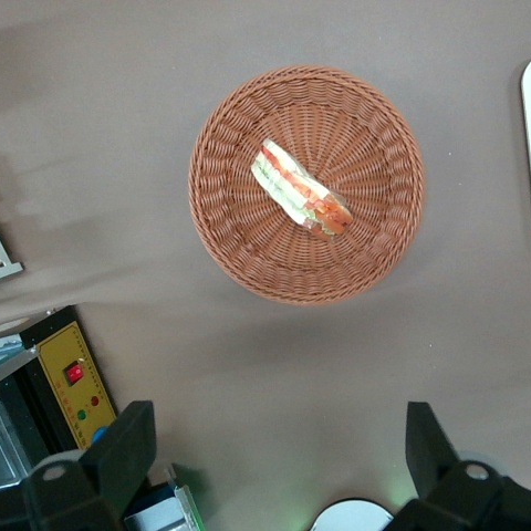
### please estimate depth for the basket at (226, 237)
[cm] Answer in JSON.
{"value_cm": 56.9}

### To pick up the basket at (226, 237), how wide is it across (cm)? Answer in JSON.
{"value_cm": 29.0}

